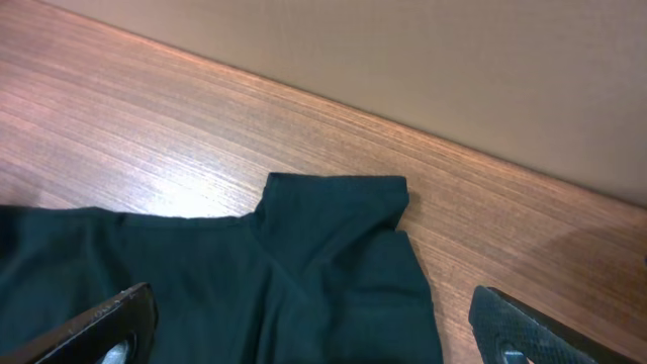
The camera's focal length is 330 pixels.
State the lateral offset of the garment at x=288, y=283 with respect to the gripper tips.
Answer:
left by 3.0 cm
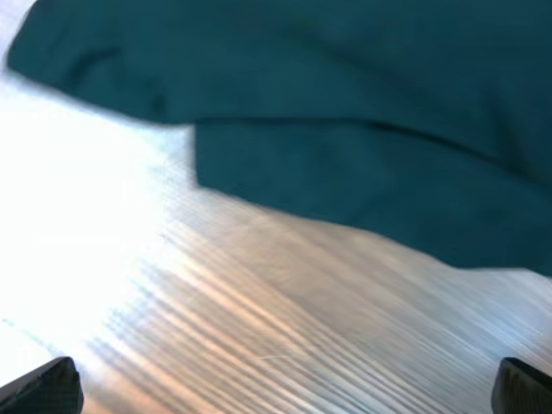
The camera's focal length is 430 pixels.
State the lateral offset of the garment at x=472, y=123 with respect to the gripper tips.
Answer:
right by 11.0 cm
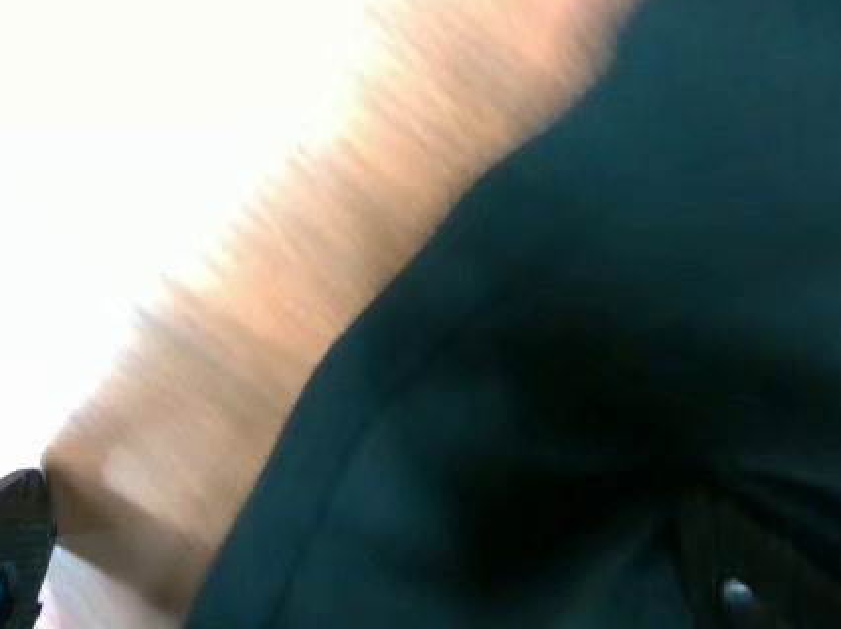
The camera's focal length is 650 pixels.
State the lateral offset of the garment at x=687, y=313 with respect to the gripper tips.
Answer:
right by 4.6 cm
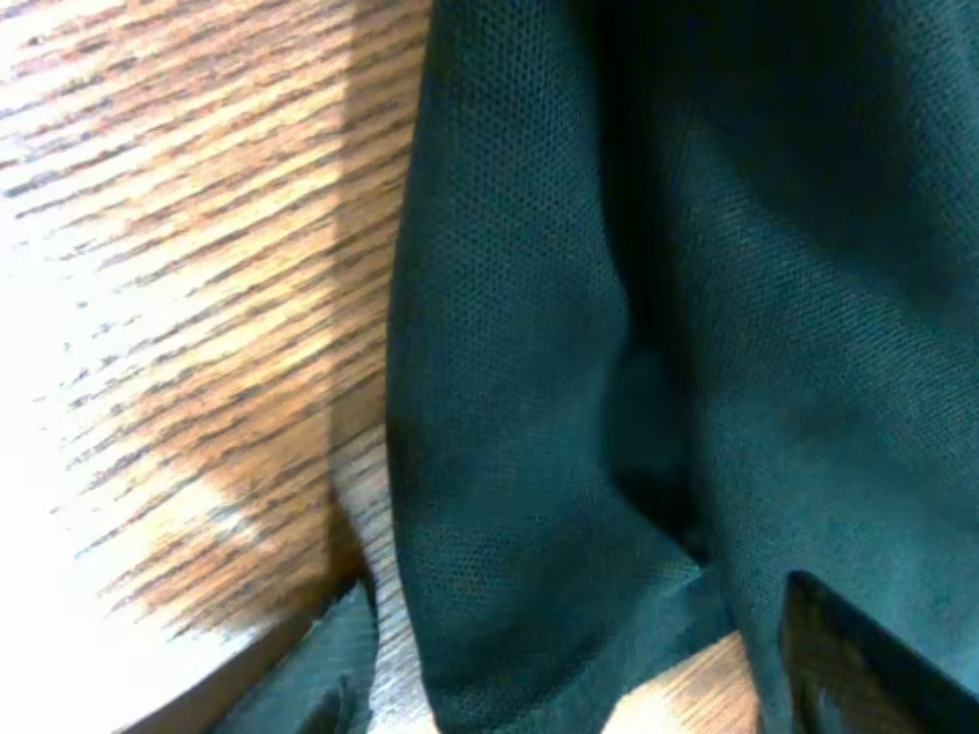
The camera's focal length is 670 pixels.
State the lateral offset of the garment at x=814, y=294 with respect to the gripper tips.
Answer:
right by 3.3 cm
